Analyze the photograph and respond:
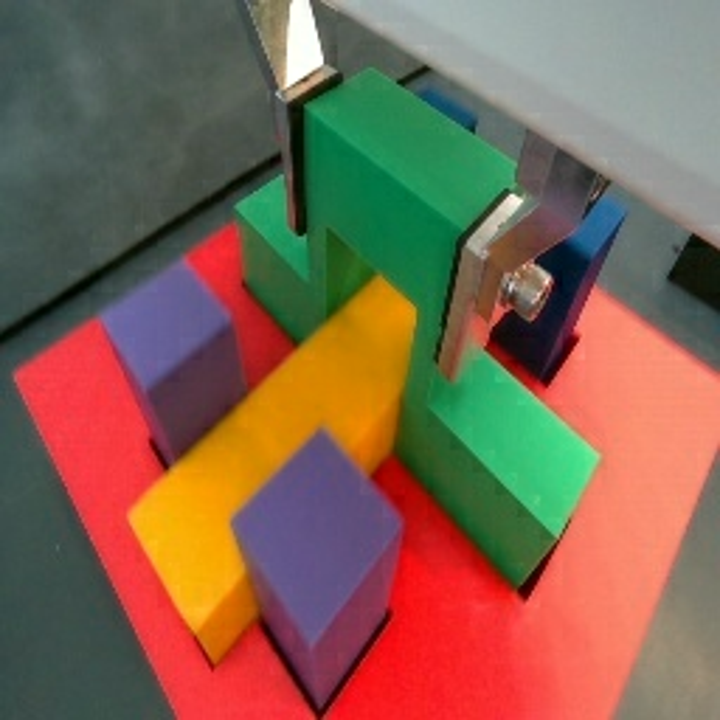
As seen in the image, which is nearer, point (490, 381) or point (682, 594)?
point (490, 381)

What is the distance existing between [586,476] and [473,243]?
77 mm

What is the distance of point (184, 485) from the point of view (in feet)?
0.454

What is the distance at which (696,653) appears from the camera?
0.193 m

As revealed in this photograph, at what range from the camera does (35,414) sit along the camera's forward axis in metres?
0.181

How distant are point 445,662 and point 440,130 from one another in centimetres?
12.6

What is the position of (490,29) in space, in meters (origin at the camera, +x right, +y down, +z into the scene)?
(0.021, -0.038, 0.066)

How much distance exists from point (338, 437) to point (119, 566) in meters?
0.084

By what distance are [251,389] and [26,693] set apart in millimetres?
130

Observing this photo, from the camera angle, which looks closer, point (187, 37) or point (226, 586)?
point (226, 586)

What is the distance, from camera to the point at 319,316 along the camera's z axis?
7.22 inches

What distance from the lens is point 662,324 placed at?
0.290 metres

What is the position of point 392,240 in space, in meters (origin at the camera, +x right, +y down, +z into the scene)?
(0.012, -0.027, 0.131)

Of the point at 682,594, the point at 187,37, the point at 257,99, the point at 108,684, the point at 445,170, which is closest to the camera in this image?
the point at 445,170

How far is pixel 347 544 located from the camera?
0.102m

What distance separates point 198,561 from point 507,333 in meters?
0.144

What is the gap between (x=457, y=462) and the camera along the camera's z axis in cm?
15.2

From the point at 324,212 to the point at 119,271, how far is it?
216 mm

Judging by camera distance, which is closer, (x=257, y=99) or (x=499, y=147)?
(x=257, y=99)

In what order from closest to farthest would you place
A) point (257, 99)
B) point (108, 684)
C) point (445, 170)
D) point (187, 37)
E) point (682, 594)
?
point (445, 170), point (108, 684), point (682, 594), point (187, 37), point (257, 99)

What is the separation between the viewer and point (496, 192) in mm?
118

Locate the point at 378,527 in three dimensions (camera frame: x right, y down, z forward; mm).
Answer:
(6, 29, 104)

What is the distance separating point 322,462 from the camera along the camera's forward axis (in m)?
0.112
